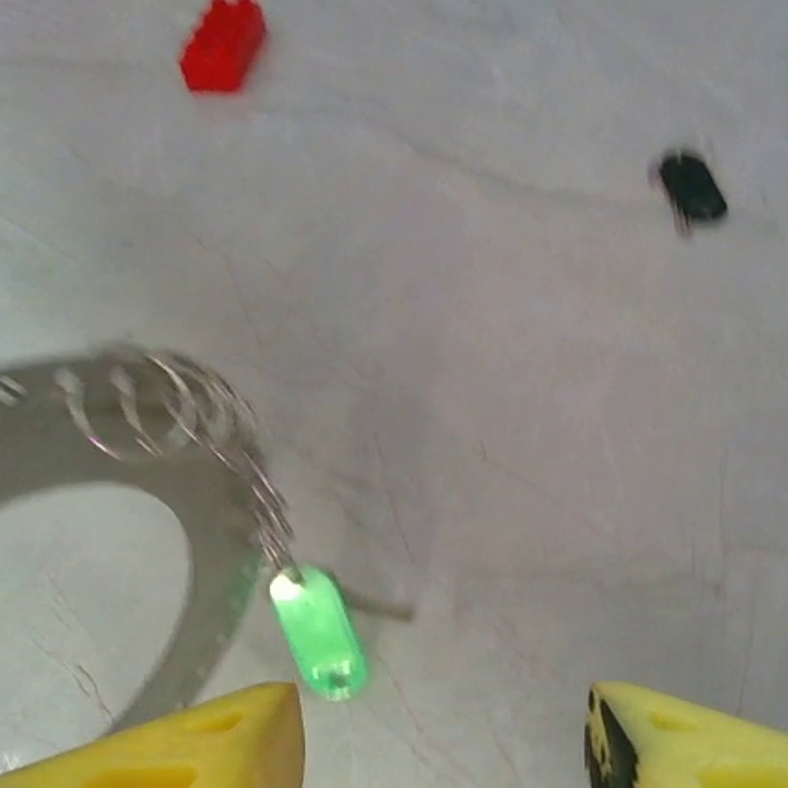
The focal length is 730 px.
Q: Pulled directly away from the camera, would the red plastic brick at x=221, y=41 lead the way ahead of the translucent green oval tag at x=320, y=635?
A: yes
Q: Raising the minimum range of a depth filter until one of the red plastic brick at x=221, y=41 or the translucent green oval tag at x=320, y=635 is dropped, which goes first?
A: the translucent green oval tag
